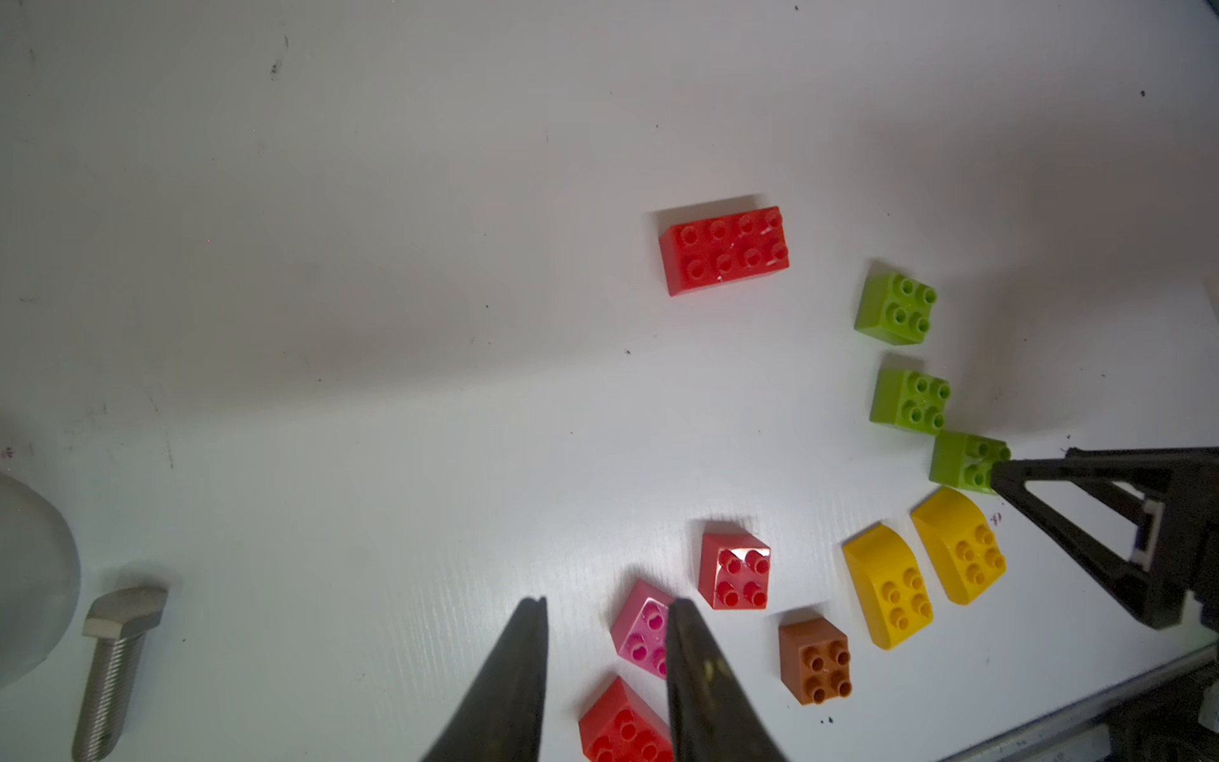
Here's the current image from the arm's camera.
<question>length the small red plastic brick at pixel 734,247 please
A) 6.7 cm
B) 2.1 cm
C) 3.8 cm</question>
<answer>A</answer>
<question>What gripper opening do I need for the small red plastic brick at pixel 734,247?
A) 9.8 cm
B) 5.5 cm
C) 1.7 cm
D) 3.1 cm</question>
<answer>D</answer>
<question>please estimate depth for the small red plastic brick at pixel 734,247
A) 22.7 cm
B) 11.6 cm</question>
<answer>A</answer>
<question>Which one is farther, camera-wise: the green brick at pixel 895,305 or the bolt at pixel 124,612?
A) the green brick
B) the bolt</question>
<answer>A</answer>
